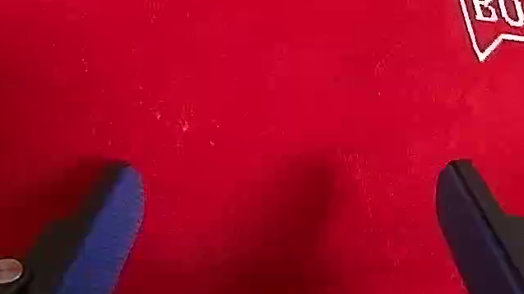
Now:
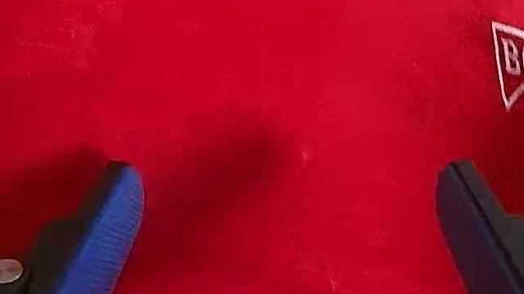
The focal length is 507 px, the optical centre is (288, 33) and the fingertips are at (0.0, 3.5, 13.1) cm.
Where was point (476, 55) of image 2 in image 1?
[438, 6]
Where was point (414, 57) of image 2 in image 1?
[367, 14]
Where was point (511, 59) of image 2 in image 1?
[482, 6]
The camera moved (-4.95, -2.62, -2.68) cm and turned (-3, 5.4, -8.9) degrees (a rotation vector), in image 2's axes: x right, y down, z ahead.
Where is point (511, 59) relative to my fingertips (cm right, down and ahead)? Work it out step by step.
Same point in image 1: (482, 6)
Lens distortion: too large to triangulate
Estimated depth ≈ 25.2 cm
Right of the camera ≈ 11.9 cm
Down from the camera ≈ 1.4 cm
Offset = (right, down, depth) − fingertips = (11.9, 1.4, 25.2) − (0.0, 3.5, 13.1) = (11.9, -2.1, 12.1) cm
If I closed now, would that point be between the fingertips? no
